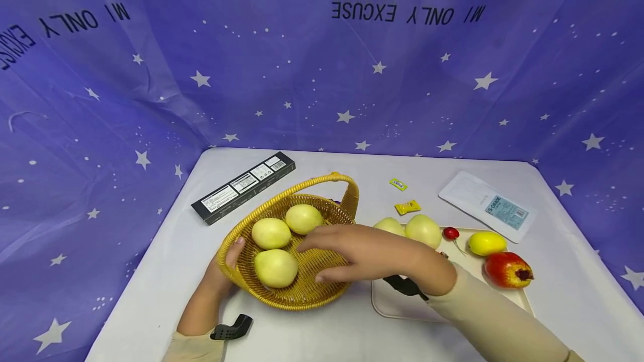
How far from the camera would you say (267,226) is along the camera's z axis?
49.0cm

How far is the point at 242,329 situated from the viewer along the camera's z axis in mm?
416

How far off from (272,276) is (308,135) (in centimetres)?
42.2

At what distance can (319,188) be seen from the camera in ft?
2.17

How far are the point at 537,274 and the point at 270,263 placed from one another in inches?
23.56

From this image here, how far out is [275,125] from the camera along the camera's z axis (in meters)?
0.65

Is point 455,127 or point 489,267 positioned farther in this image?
point 455,127

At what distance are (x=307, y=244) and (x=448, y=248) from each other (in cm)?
37.8

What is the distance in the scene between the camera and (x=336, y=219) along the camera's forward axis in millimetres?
547

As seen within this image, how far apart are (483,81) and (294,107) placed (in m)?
0.44

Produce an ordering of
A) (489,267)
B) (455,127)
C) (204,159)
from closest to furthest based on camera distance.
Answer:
(489,267) < (455,127) < (204,159)

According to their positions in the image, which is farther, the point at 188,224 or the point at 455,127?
the point at 455,127

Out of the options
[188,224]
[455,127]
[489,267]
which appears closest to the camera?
[489,267]

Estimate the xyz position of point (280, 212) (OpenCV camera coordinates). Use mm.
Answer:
(-98, 80, 543)

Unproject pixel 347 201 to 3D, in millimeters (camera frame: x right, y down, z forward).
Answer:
(47, 43, 462)

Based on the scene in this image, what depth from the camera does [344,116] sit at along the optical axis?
597 millimetres

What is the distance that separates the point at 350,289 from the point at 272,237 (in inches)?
7.72

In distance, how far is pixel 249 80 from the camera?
528mm

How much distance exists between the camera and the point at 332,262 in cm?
50.6

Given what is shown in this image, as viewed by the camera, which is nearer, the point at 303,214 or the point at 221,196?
the point at 303,214

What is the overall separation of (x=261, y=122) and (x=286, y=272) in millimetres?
437

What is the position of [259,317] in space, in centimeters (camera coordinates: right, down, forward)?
(-12.2, 28.8, 44.9)

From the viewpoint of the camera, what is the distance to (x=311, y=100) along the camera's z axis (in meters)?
0.58
